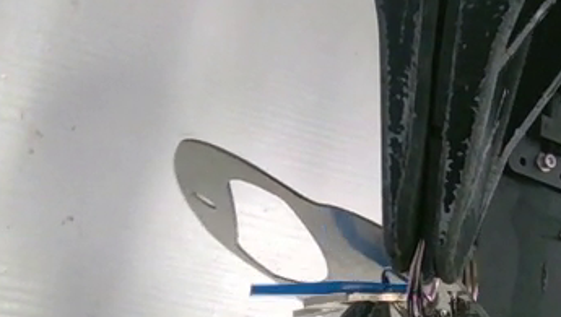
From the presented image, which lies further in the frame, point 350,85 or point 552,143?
point 552,143

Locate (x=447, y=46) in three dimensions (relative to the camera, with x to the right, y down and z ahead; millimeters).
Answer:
(26, -18, 110)

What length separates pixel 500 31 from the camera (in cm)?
10.6

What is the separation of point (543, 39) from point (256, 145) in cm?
27.6

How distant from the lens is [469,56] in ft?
0.355

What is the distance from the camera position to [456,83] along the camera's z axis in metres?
0.110

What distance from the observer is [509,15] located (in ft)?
0.345

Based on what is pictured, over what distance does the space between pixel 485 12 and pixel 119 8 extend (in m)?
0.314

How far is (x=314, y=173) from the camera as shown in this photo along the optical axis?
418 millimetres

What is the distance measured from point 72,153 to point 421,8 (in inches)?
11.25

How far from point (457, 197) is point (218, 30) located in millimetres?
315

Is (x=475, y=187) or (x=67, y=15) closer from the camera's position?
(x=475, y=187)

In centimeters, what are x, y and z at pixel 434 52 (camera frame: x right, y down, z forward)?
(2.5, -1.7, 11.2)

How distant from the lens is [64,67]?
1.237ft

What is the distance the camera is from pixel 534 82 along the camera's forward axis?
13.8 centimetres

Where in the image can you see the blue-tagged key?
(322, 288)

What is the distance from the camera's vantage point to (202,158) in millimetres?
400

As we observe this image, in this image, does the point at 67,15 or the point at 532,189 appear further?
the point at 532,189
